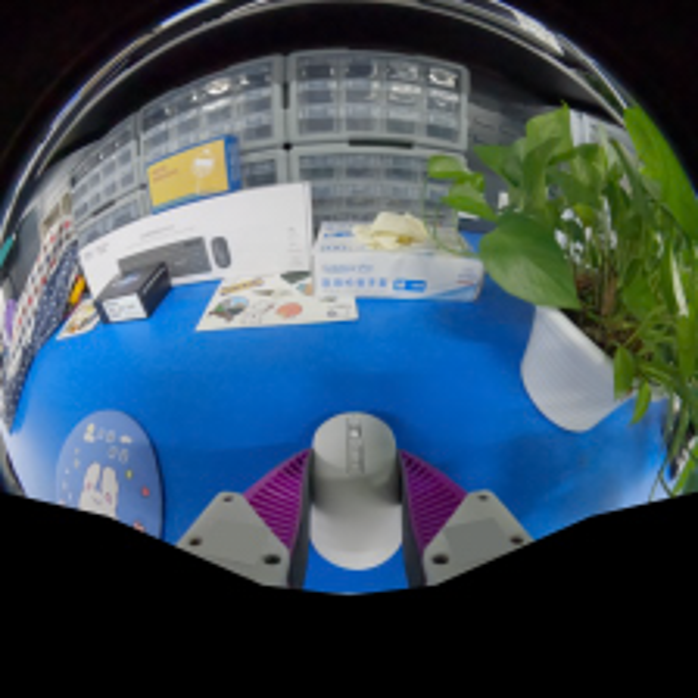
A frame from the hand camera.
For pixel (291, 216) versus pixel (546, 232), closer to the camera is pixel (546, 232).
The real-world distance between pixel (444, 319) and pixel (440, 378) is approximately 9.7 centimetres.
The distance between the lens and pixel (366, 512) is 12.5 centimetres.
